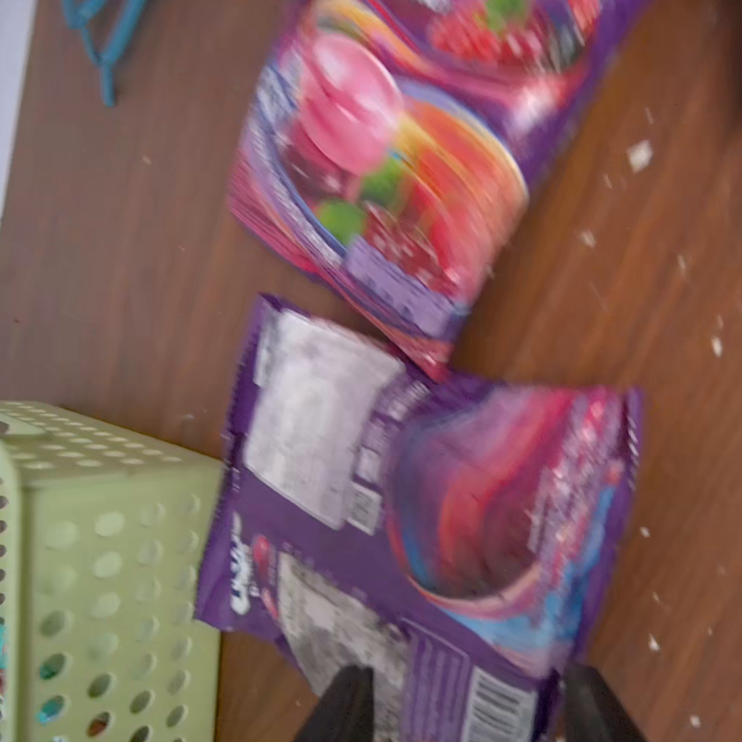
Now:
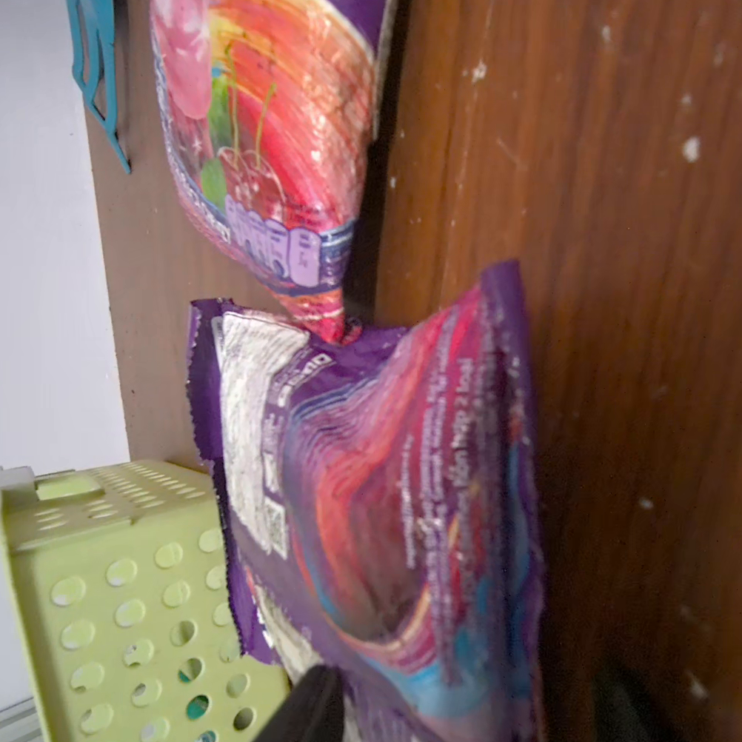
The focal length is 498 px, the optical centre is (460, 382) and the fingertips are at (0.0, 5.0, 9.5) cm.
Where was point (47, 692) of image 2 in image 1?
[23, 632]
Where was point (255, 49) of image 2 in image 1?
[448, 166]
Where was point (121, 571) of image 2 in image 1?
[108, 523]
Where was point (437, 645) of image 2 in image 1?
[534, 600]
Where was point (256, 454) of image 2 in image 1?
[347, 446]
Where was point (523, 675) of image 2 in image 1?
[573, 627]
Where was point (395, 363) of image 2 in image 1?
[503, 411]
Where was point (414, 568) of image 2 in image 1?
[534, 551]
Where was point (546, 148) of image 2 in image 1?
[626, 306]
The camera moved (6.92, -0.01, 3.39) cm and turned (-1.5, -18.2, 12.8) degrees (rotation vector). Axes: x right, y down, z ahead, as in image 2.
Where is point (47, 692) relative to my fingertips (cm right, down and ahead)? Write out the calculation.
Same point in image 1: (23, 632)
Lens distortion: small
Corrected for the turn = (23, 632) rotated by (1.5, 18.2, -12.8) degrees = (299, 634)
Shift in x = 299 − 47 = 252 px
Pixels from centre = 299 − 460 = -161 px
Depth = (focal length × move right − pixels from centre × move ahead) / shift = (498 × 6.92 − (-161) × 3.39) / 252 = (3446.16 − (-545.79)) / 252 = 3991.95 / 252 = 15.8 cm
Right of the camera ≈ -13.2 cm
Down from the camera ≈ 9.1 cm
From the fingertips = (right, down, depth) − fingertips = (-13.2, 9.1, 15.8) − (0.0, 5.0, 9.5) = (-13.2, 4.1, 6.3) cm
If I closed now, would that point be between the fingertips? no
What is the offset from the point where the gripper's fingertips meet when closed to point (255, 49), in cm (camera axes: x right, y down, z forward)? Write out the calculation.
Same point in image 1: (448, 166)
Lens distortion: small
Corrected for the turn = (448, 166) rotated by (1.5, 18.2, -12.8) degrees = (558, 134)
Shift in x = 558 − 255 = 303 px
Pixels from centre = 558 − 460 = 98 px
Depth = (focal length × move right − pixels from centre × move ahead) / shift = (498 × 6.92 − 98 × 3.39) / 303 = (3446.16 − 332.22) / 303 = 3113.94 / 303 = 10.3 cm
Right of the camera ≈ -4.3 cm
Down from the camera ≈ -6.5 cm
From the fingertips = (right, down, depth) − fingertips = (-4.3, -6.5, 10.3) − (0.0, 5.0, 9.5) = (-4.3, -11.5, 0.8) cm
If I closed now, would that point be between the fingertips? no
